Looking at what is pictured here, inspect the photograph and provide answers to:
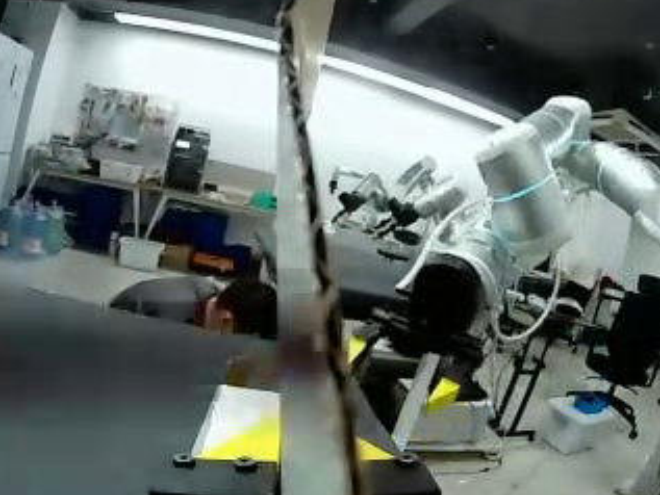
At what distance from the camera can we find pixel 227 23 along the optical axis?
168.07 inches

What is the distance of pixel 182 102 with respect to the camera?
4.51 metres

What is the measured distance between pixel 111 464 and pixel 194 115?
474.5 cm

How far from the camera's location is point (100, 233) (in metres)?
3.99

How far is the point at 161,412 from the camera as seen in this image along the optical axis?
413 mm

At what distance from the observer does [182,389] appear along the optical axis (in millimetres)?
476

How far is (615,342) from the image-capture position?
8.898ft

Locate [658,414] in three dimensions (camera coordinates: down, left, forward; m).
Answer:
(1.453, -2.975, 2.902)

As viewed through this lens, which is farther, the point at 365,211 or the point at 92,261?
the point at 92,261

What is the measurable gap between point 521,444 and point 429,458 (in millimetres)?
696

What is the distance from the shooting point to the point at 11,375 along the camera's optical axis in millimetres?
371

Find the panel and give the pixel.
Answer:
[315, 248]

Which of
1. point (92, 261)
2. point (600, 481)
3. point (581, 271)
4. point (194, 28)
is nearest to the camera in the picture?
point (600, 481)

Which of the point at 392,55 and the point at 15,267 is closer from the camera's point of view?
the point at 15,267

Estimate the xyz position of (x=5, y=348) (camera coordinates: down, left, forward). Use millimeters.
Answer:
(122, 392, 418)

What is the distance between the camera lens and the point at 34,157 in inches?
149.95

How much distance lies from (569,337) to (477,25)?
12.826ft

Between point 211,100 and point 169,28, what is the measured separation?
101.2 cm
